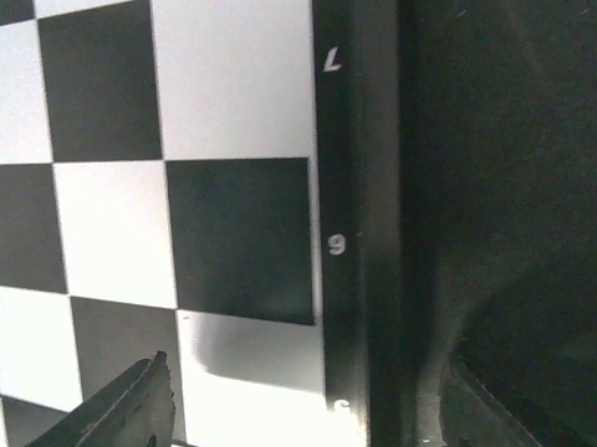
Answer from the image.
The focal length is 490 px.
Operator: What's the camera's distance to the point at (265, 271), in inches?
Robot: 3.7 inches
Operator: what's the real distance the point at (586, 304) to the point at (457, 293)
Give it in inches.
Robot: 0.9 inches
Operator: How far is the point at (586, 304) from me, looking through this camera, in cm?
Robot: 8.6 centimeters
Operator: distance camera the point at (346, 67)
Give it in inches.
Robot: 3.2 inches
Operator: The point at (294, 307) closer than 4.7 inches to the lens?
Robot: yes
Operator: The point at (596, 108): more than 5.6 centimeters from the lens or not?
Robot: yes
